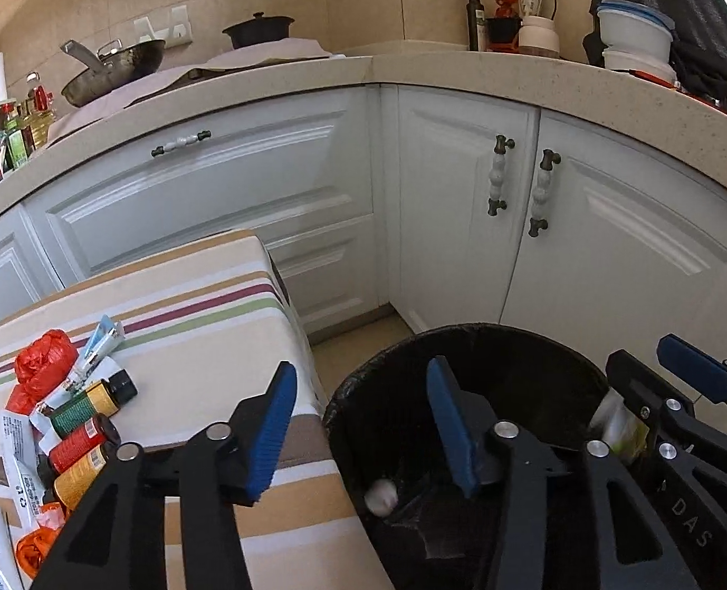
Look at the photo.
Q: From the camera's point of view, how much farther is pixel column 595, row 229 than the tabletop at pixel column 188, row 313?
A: Roughly 2.8 inches
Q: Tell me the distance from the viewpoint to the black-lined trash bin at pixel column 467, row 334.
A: Roughly 11.4 inches
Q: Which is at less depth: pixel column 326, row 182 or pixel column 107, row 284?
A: Pixel column 107, row 284
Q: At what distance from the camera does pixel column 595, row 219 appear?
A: Roughly 11.7 inches
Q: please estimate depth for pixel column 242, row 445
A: Roughly 2.9 inches
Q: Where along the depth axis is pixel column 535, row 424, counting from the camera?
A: Roughly 11.3 inches
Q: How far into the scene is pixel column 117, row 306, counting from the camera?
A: Roughly 9.6 inches
